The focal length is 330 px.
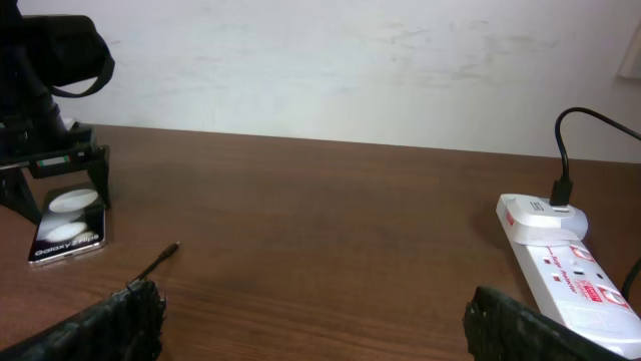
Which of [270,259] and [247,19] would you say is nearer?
[270,259]

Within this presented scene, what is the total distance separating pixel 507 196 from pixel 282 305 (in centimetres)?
30.3

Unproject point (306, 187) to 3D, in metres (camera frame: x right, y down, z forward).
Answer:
(-0.016, 0.012, 0.488)

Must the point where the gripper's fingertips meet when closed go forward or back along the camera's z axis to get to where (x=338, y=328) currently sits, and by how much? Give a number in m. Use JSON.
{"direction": "forward", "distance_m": 0.184}

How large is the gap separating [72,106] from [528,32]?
90.5 cm

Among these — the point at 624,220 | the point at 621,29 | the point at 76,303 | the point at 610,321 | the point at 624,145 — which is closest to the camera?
the point at 610,321

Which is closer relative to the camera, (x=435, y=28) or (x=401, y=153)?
(x=435, y=28)

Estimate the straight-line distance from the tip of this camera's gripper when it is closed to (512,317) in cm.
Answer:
5.0

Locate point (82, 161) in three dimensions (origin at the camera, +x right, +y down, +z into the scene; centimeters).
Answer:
(-26.7, -2.0, 36.6)

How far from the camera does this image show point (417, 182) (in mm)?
499

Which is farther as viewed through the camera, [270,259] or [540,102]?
[540,102]

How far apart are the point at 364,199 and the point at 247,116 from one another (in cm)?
32.0

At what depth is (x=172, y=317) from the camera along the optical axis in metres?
0.288

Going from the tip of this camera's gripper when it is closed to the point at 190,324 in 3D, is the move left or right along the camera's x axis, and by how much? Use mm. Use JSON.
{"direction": "left", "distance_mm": 110}

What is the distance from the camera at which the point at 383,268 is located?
341mm

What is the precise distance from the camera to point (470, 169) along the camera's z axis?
0.535 metres

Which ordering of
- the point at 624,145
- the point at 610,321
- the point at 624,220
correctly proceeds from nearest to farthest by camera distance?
1. the point at 610,321
2. the point at 624,220
3. the point at 624,145

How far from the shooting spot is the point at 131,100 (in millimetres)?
685

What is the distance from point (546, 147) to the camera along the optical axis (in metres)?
0.569

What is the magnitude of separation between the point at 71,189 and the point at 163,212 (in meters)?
0.160

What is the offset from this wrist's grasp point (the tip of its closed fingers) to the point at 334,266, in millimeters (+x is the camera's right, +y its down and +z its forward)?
(18, 57, 249)

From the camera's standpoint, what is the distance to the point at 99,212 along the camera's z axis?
418mm

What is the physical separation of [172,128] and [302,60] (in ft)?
1.072

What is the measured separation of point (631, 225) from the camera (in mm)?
402

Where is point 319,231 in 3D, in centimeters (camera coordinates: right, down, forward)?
(0.3, 6.3, 39.6)

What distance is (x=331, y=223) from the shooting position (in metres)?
0.410

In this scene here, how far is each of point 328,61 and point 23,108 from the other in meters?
0.423
